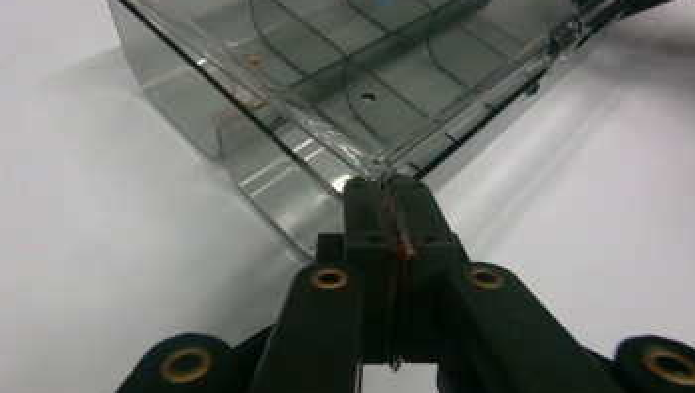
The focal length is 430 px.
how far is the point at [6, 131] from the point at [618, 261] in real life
238mm
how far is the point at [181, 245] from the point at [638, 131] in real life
222mm
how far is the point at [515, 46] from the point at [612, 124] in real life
64mm
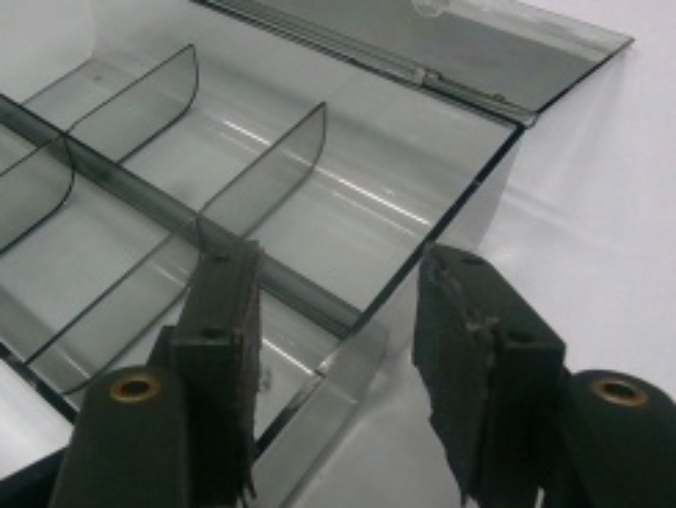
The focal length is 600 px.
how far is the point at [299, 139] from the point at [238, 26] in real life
44mm
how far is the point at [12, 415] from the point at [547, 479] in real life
137mm
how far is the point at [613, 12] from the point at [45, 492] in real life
293mm
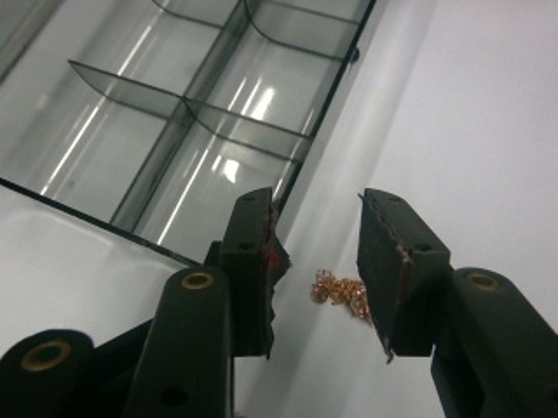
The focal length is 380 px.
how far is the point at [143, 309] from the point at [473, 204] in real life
143mm
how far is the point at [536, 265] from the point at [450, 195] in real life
42mm
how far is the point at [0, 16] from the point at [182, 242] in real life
181mm
